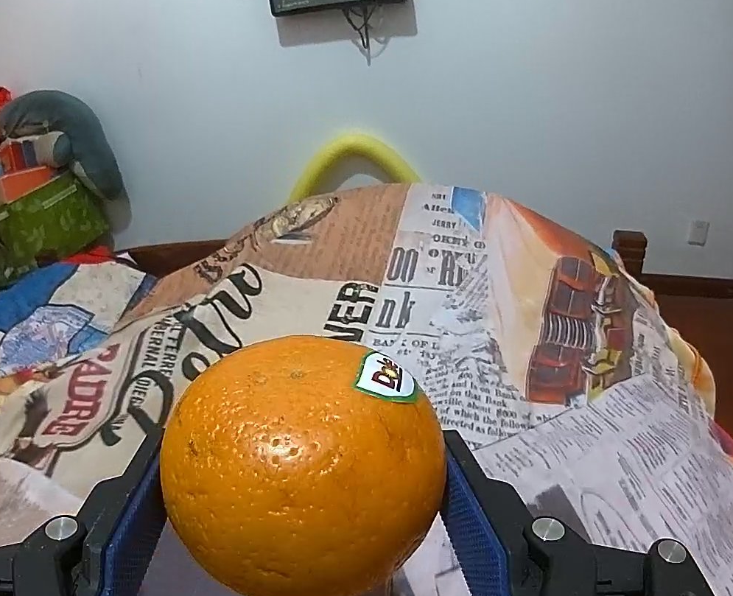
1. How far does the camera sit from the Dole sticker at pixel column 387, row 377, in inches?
Estimated at 3.7 in.
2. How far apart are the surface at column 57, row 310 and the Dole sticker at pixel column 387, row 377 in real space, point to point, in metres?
That's roughly 0.982 m.
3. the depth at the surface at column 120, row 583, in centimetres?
5.8 cm or so.
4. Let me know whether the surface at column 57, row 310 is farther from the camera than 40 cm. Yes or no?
Yes.
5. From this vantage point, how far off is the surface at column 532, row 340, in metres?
The depth is 0.399 m.
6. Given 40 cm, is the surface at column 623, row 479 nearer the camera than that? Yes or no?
Yes.
